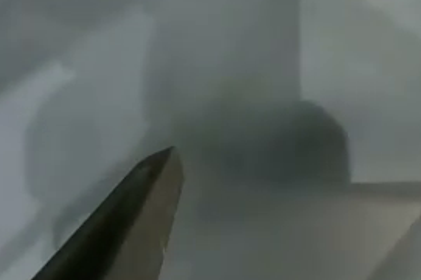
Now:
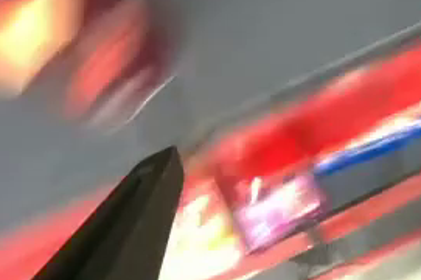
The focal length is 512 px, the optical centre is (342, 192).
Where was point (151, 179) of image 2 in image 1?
on the gripper
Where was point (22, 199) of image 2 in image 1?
out of view
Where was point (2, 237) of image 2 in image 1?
out of view
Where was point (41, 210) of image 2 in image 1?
out of view
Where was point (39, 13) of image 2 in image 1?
out of view
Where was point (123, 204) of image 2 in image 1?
on the gripper
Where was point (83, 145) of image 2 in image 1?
out of view
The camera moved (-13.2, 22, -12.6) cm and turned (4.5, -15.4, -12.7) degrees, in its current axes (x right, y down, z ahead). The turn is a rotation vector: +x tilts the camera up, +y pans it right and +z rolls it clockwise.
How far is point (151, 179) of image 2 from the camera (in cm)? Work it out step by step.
In image 1: it moves with the camera, so can't triangulate
Depth ≈ 11.4 cm
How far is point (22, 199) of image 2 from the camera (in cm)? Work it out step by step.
In image 1: out of view, so can't triangulate
Depth ≈ 28.3 cm
